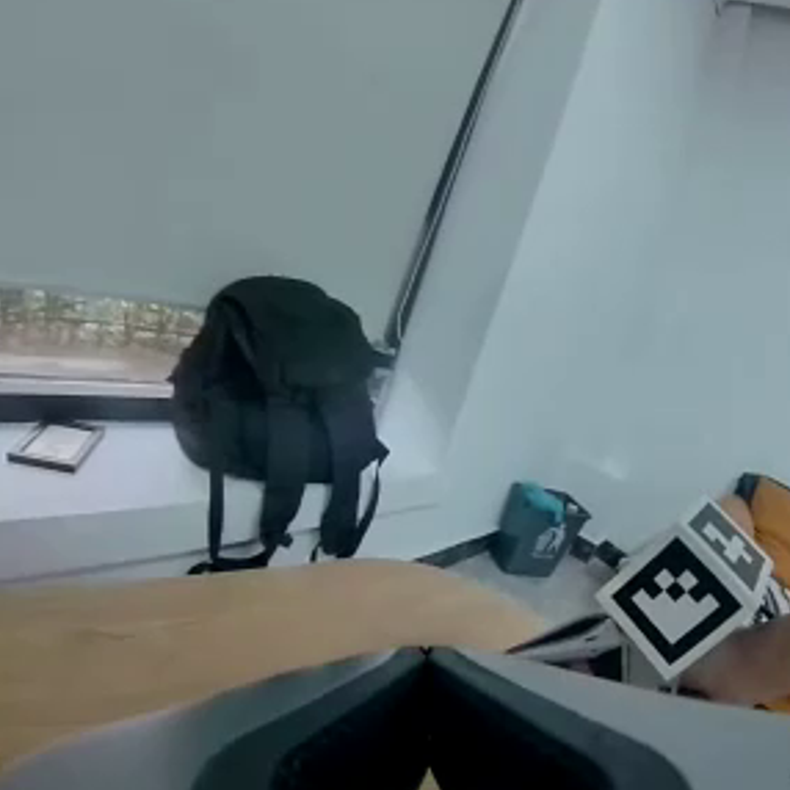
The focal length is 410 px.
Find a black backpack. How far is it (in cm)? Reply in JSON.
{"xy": [272, 382], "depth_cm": 64.3}
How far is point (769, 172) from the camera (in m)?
1.16
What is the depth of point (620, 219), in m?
1.11
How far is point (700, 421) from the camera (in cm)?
144.3
